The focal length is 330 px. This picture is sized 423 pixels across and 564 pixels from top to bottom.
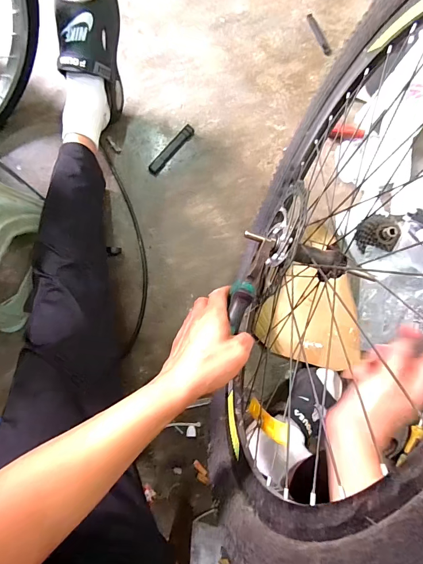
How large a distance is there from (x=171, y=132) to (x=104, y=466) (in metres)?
0.693

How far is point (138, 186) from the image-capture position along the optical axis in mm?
749

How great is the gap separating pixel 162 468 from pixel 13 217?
0.572 meters

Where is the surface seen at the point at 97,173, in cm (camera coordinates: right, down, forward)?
(-22.1, -21.1, 64.6)

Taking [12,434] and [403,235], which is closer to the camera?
[12,434]

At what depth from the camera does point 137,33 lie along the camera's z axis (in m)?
0.783

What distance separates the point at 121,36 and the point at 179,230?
18.78 inches

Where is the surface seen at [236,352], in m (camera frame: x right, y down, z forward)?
(0.026, 0.074, 0.351)

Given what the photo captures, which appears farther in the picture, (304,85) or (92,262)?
(304,85)

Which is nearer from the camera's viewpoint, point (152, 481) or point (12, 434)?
point (12, 434)

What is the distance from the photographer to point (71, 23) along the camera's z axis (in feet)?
1.920

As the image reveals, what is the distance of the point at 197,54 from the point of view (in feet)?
2.573

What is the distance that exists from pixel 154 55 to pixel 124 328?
2.089 feet

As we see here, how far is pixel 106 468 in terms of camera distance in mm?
297

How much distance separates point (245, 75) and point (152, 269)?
50.7 cm

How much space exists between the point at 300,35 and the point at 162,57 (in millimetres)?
339

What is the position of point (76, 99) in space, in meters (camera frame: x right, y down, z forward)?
(-0.256, -0.345, 0.632)

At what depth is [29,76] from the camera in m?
0.683

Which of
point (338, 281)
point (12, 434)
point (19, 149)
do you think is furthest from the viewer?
point (19, 149)

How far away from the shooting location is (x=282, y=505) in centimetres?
29.7

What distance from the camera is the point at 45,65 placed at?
710 mm

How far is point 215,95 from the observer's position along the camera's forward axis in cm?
77.7

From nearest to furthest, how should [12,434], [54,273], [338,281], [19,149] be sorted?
1. [12,434]
2. [54,273]
3. [338,281]
4. [19,149]
